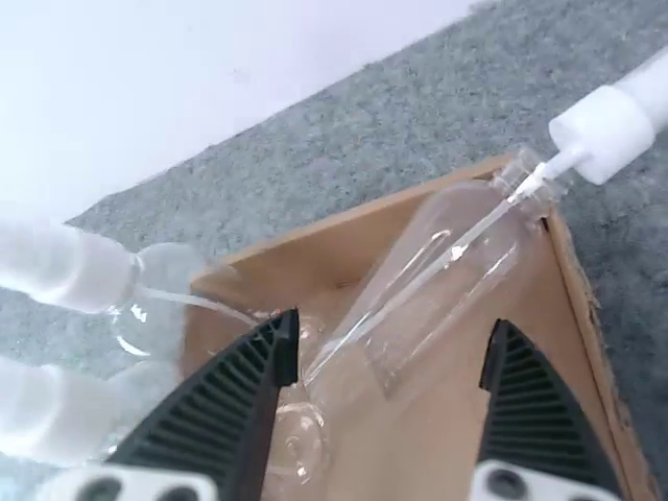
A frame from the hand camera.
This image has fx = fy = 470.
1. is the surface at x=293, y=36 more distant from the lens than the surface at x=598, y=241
Yes.
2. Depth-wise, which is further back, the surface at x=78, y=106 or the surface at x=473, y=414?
The surface at x=78, y=106.
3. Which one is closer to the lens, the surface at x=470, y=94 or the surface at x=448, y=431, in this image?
The surface at x=448, y=431.
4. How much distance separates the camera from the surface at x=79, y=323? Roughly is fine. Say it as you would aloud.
Thirty-nine centimetres.
